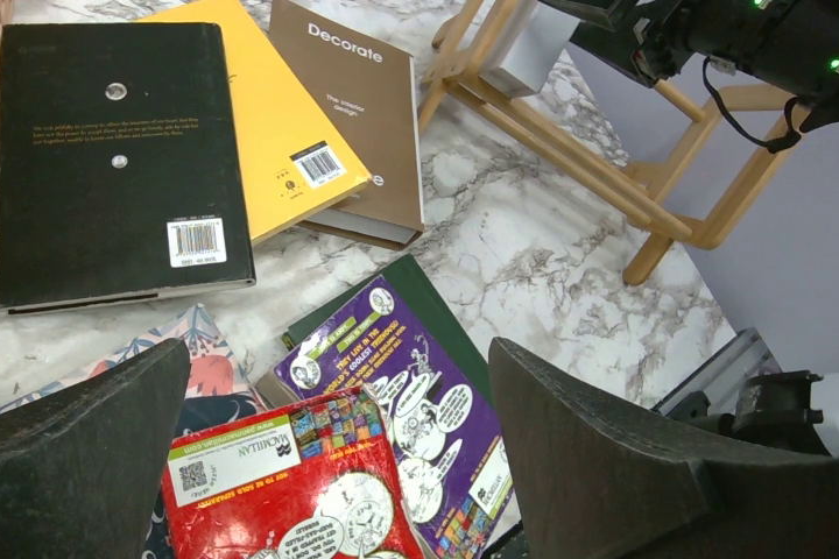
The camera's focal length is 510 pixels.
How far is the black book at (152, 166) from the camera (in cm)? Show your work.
True span ≈ 14.9 cm
Edges: (0, 168), (237, 165)
Span in the image = √((237 - 0)² + (168 - 165)²) = 237 px
Depth = focal length · true span / span in the image = 510 · 14.9 / 237 = 32.1 cm
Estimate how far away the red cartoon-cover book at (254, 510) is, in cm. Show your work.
True span ≈ 12.7 cm
Edges: (170, 534), (396, 470)
Span in the image = √((396 - 170)² + (534 - 470)²) = 235 px
Depth = focal length · true span / span in the image = 510 · 12.7 / 235 = 27.6 cm
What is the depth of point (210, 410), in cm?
29.0
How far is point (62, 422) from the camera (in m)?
0.085
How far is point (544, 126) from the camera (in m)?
0.512
